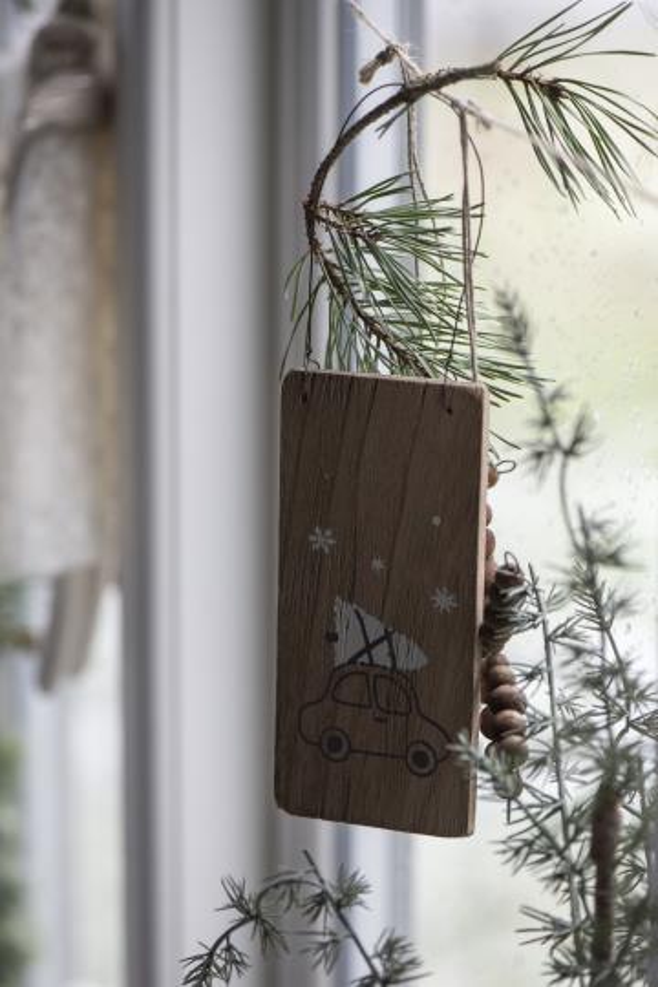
How long is the string of wooden beads at (496, 660), as best you can tell? Roughly is fine. Answer in a sentence. Answer: Measured along its longest side, the string of wooden beads at (496, 660) is about 11 cm.
Give your best guess for how wide the hanging wooden ornament is. Roughly is fine. Answer in a sentence. Answer: A gripper closing on the hanging wooden ornament needs an opening of about 7 cm.
Next: overall length of the twine hanging string at (468, 249). Roughly is fine. Answer in a sentence. Answer: Measured along its longest side, the twine hanging string at (468, 249) is about 9 cm.
Check the length of the hanging wooden ornament. Roughly is fine. Answer in a sentence. Answer: In the real world, the longest dimension of the hanging wooden ornament is about 15 cm.
